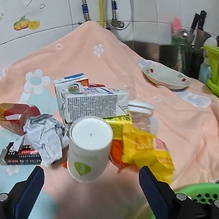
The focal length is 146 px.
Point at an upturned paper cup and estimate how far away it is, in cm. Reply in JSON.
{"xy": [90, 148], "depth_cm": 16.3}
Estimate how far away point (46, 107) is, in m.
0.41
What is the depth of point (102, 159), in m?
0.18
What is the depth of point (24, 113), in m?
0.28
